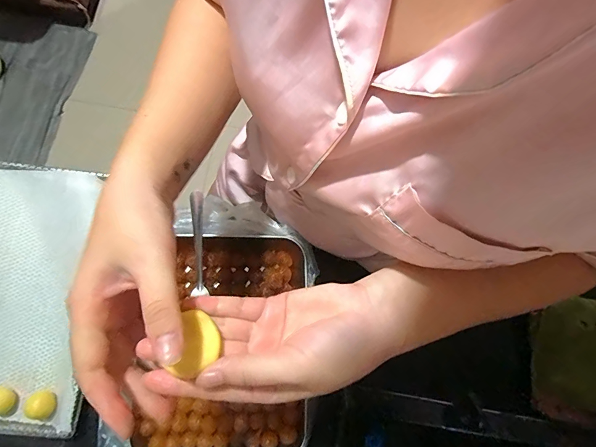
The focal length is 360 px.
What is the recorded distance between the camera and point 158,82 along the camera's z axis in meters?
0.283

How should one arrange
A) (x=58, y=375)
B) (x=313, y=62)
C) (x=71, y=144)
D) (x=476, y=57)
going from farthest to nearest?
(x=71, y=144), (x=58, y=375), (x=313, y=62), (x=476, y=57)

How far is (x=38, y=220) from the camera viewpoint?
46.6cm

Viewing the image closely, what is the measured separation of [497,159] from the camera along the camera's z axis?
6.80 inches

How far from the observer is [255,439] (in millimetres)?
417

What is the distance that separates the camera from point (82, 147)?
4.712 feet

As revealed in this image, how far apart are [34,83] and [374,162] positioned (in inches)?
65.67

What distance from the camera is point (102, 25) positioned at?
4.927 ft

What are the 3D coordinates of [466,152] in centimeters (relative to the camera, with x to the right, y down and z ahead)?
(8.3, -3.5, 18.1)

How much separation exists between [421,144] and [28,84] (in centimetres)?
171.1

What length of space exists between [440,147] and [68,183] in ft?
1.494

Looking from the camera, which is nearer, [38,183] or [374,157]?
[374,157]

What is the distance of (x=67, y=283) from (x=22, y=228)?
9.4 centimetres

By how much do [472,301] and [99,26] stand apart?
1.776 meters

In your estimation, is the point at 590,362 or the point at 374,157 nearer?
the point at 374,157

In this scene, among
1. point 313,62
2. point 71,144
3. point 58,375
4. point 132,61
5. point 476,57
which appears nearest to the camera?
point 476,57

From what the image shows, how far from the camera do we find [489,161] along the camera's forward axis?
0.574ft

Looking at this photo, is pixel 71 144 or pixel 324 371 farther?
pixel 71 144

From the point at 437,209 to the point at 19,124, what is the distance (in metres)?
1.661

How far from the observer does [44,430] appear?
413 millimetres

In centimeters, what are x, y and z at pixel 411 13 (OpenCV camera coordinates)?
(5.4, -10.0, 17.4)

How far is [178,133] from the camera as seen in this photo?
26.4 centimetres

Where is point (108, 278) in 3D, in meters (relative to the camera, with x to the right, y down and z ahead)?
(-0.112, 0.032, 0.214)
